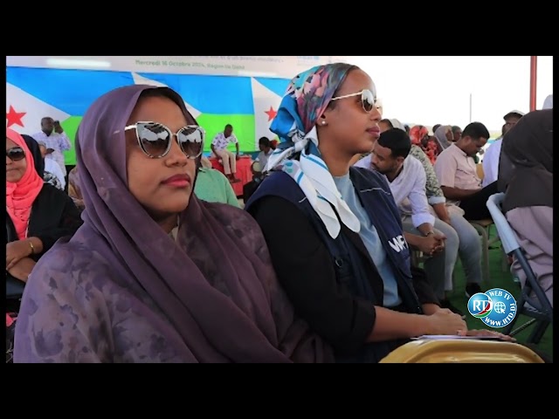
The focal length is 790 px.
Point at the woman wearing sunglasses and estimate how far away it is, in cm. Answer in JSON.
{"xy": [155, 255], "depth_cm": 160.5}
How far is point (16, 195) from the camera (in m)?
2.142
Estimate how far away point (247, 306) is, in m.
1.699
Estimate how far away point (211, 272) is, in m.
1.703
